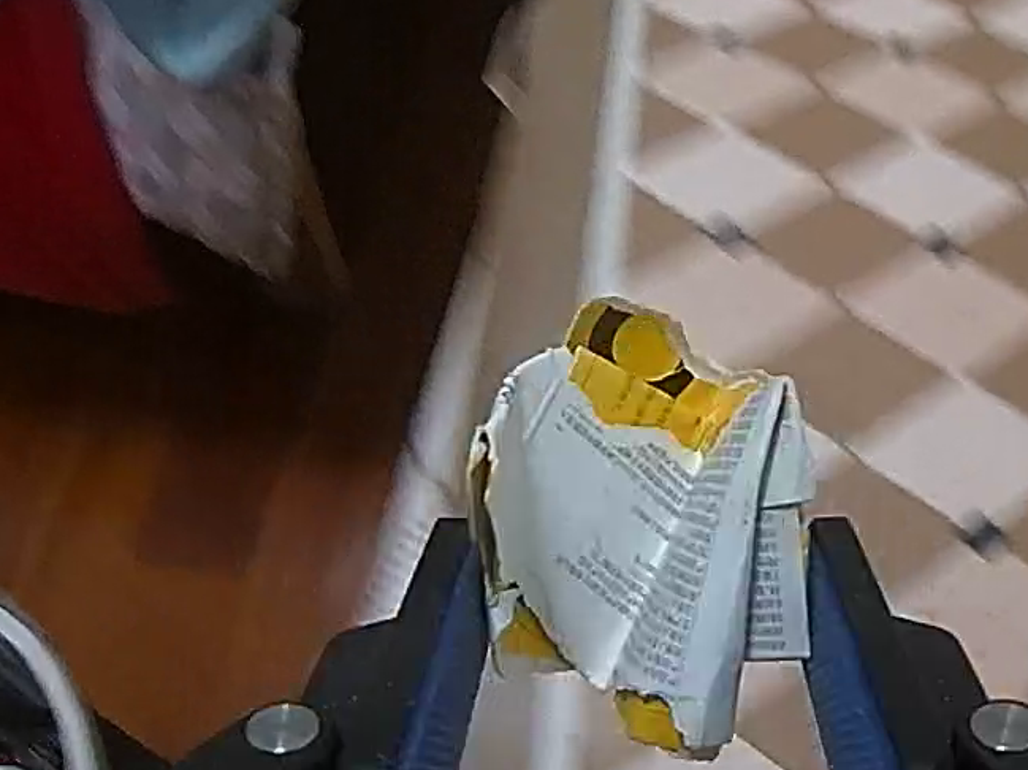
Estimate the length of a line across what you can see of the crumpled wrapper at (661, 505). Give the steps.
True size ≈ 4.6 cm
Edges: (573, 673), (731, 373)
Size in pixels = √((731 − 573)² + (673 − 373)²) = 339 px
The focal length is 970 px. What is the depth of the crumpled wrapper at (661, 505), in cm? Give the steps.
Distance = focal length × true size / size in pixels = 970 × 4.6 / 339 = 13.2 cm
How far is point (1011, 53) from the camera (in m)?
0.439
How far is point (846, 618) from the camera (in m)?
0.098
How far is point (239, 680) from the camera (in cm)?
67.8
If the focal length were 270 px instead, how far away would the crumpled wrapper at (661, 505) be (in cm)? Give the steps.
Distance = focal length × true size / size in pixels = 270 × 4.6 / 339 = 3.7 cm
